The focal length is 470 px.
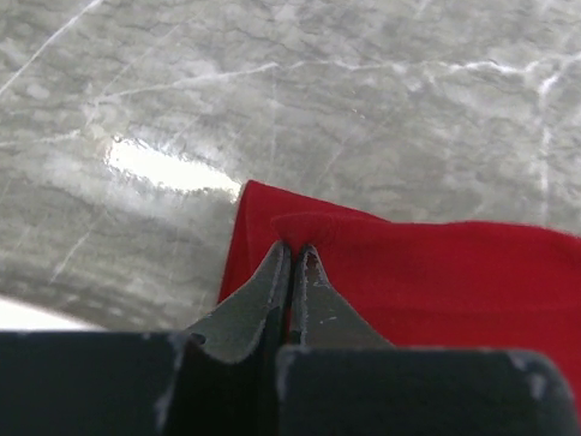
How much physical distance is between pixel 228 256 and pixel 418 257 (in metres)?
0.105

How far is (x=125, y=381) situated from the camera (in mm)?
33

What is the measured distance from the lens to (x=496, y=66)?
10.88 inches

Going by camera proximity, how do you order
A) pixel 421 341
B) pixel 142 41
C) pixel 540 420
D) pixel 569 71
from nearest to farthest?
pixel 540 420 < pixel 142 41 < pixel 421 341 < pixel 569 71

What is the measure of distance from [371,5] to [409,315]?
0.178 meters

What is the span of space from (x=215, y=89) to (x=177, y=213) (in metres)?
0.068

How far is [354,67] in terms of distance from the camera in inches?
10.25

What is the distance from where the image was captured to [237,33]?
0.248 metres

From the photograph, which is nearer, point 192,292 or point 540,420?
point 540,420

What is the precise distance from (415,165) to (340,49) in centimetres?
7.8

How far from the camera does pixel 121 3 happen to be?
238mm

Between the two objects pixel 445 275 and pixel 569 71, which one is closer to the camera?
pixel 445 275

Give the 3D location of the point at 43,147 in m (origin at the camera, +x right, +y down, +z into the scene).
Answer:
(-0.120, -0.035, 0.233)

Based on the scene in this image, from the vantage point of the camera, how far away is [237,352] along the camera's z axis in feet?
0.228

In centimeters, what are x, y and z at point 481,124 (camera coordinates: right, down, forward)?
(11.6, -5.7, 27.6)

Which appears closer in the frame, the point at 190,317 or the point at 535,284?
the point at 190,317

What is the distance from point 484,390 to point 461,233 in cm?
24.9

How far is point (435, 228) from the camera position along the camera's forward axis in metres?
0.263

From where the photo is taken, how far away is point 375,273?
260 millimetres

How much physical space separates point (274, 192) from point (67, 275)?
0.110m

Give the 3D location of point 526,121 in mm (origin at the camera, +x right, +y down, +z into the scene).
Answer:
(147, -60, 281)

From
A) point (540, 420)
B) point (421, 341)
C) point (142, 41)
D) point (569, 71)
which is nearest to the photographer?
point (540, 420)

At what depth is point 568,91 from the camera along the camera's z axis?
0.939ft
